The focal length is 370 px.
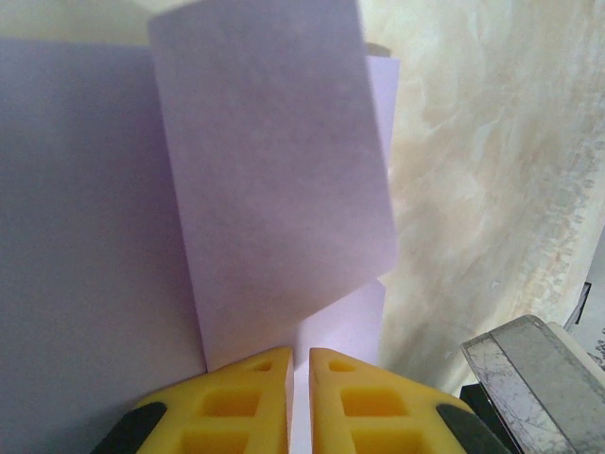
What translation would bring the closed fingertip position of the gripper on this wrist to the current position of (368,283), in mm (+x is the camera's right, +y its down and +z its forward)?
(21, -18, 17)

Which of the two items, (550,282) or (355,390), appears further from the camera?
(550,282)

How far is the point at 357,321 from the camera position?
0.11 meters

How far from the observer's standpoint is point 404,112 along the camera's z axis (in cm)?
10.0

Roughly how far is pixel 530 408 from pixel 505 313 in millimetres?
179

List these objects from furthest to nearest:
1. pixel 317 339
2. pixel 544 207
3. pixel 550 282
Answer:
pixel 550 282
pixel 544 207
pixel 317 339

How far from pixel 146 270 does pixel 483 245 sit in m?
0.16

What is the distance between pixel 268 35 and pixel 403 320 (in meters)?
0.11

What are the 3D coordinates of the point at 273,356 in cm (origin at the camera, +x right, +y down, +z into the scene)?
(-0.5, 2.8, 8.4)

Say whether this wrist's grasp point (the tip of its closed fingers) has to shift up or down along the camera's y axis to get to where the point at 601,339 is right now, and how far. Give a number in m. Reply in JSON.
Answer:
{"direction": "down", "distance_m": 0.149}

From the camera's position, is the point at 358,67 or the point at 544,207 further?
the point at 544,207

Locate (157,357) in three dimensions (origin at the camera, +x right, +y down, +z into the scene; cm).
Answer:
(-2.5, 2.3, 6.8)

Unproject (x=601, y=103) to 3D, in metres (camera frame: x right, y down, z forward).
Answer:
(0.228, -0.095, 0.275)

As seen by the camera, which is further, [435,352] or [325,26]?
[435,352]

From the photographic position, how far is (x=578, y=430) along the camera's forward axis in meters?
0.08

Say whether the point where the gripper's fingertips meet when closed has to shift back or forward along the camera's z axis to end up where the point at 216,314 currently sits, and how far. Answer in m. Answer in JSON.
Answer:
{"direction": "back", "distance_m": 0.020}

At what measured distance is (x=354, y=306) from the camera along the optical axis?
108 mm

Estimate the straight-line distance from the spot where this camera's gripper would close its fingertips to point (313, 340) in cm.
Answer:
0.8

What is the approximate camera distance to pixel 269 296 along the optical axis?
3.25 inches

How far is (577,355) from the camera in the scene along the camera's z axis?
3.60 inches

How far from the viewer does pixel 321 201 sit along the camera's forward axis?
3.41 inches

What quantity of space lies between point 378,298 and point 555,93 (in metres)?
0.16

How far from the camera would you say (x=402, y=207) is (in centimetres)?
11.3

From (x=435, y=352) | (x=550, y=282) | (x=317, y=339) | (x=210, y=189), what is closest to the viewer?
(x=210, y=189)

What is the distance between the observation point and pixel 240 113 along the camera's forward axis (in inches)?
2.53

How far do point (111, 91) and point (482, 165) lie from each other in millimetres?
140

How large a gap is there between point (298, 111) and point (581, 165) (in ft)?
1.02
